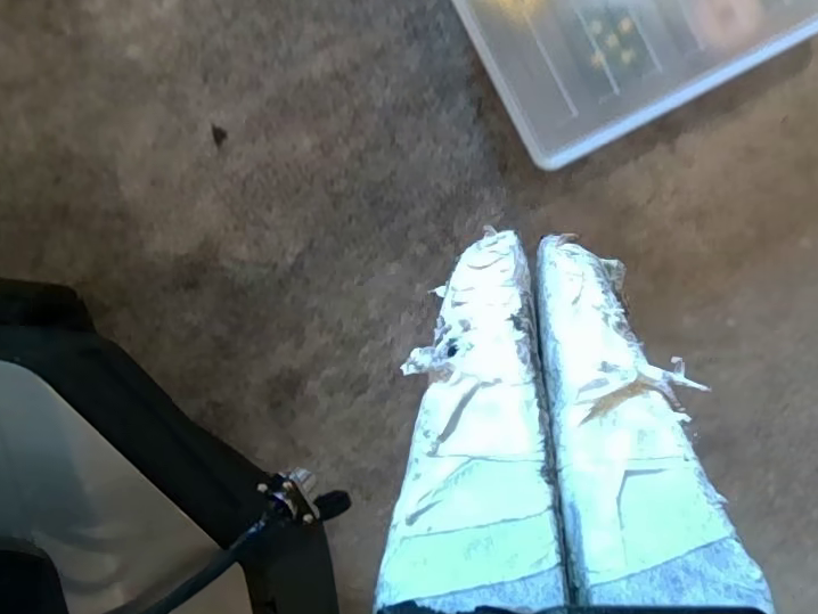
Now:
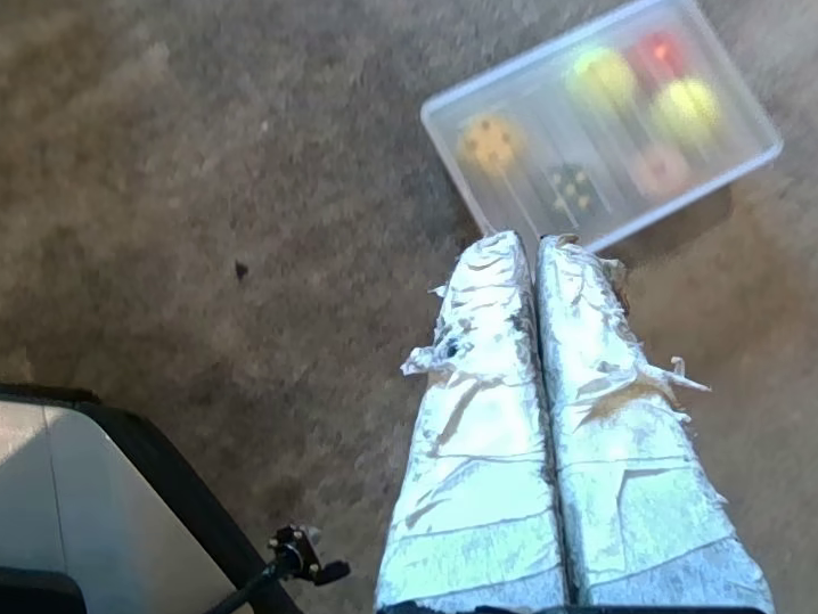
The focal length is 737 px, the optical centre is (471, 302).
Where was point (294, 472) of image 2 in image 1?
[294, 362]
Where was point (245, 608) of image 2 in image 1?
[233, 568]
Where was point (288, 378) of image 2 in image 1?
[281, 261]
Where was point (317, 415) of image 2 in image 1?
[315, 302]
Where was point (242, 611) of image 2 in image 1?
[229, 571]
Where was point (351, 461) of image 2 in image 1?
[354, 352]
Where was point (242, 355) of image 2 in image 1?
[227, 235]
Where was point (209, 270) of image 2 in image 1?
[181, 135]
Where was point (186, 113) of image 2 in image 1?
out of view
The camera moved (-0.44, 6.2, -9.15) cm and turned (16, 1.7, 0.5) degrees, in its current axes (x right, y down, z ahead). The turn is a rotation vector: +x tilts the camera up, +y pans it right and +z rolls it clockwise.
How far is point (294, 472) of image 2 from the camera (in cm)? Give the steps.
In image 1: (294, 362)
Lens distortion: small
With the camera's turn undone = (294, 362) rotated by (-16, -1.7, -0.5) degrees = (260, 583)
Disparity in y = 583 − 472 = 111 px
Pixels from centre = 583 − 302 = 281 px
Depth = (focal length × move down − pixels from centre × move ahead) / disparity = (737 × 6.2 − 281 × (-9.15)) / 111 = (4569.4 − (-2571.15)) / 111 = 7140.55 / 111 = 64.3 cm
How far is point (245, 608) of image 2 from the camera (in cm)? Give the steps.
In image 1: (233, 568)
Lens distortion: small
With the camera's turn undone = (233, 568) rotated by (-16, -1.7, -0.5) degrees = (171, 842)
Disparity in y = 842 − 608 = 234 px
Pixels from centre = 842 − 302 = 540 px
Depth = (focal length × move down − pixels from centre × move ahead) / disparity = (737 × 6.2 − 540 × (-9.15)) / 234 = (4569.4 − (-4941)) / 234 = 9510.4 / 234 = 40.6 cm
